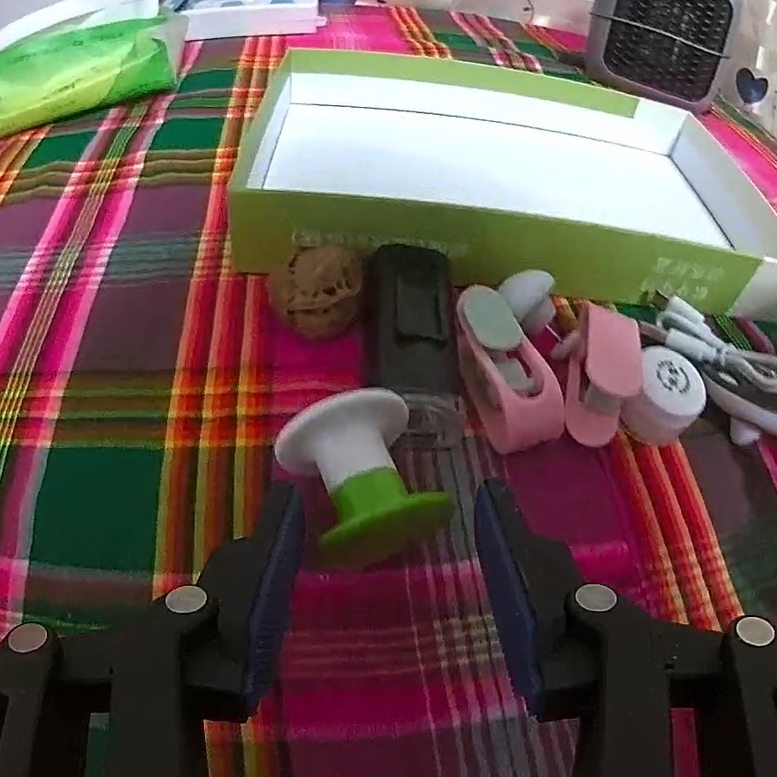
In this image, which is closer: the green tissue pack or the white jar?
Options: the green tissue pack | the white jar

the white jar

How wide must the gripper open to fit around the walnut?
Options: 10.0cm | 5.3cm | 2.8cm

2.8cm

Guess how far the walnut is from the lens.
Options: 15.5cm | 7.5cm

15.5cm

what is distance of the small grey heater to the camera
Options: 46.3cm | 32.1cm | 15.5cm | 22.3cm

32.1cm

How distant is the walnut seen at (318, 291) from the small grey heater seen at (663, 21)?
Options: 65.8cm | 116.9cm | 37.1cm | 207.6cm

37.1cm

